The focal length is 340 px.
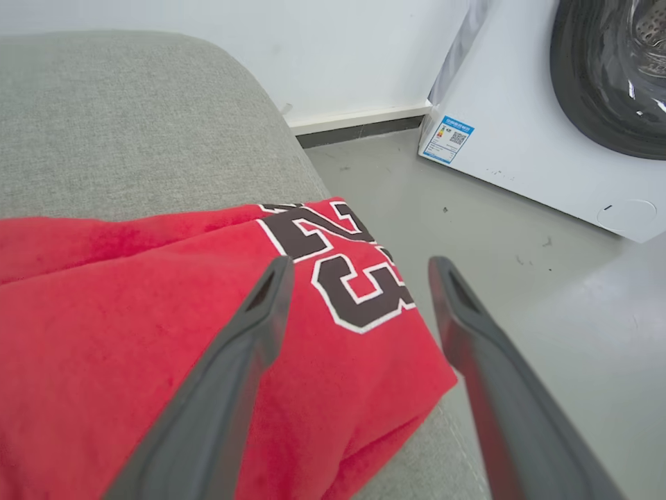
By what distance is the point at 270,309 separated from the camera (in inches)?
3.33

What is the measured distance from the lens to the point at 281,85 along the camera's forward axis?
1.990 ft

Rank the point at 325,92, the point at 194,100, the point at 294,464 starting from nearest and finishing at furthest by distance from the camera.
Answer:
the point at 294,464
the point at 194,100
the point at 325,92

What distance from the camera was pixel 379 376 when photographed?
0.157 meters

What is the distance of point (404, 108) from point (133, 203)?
2.358 feet

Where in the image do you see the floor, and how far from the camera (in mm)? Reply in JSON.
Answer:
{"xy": [606, 333], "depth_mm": 733}

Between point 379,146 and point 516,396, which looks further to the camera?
point 379,146

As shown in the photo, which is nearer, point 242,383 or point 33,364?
point 242,383

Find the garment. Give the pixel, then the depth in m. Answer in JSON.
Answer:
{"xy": [86, 333], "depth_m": 0.120}

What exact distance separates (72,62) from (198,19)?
0.289 metres

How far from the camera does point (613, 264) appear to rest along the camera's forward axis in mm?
845

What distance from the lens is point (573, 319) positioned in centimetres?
72.9

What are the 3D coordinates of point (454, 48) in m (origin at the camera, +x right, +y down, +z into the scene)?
(0.245, -0.406, 0.660)

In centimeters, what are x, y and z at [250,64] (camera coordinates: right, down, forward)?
(-13.4, -29.9, 55.0)

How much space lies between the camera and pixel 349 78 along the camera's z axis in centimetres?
65.4

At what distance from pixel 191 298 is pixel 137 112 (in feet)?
0.528

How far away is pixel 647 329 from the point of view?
76.6 centimetres

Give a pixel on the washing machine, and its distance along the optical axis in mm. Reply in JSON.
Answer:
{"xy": [537, 153], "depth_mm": 740}

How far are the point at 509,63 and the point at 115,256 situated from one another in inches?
27.95

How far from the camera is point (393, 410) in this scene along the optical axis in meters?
0.160
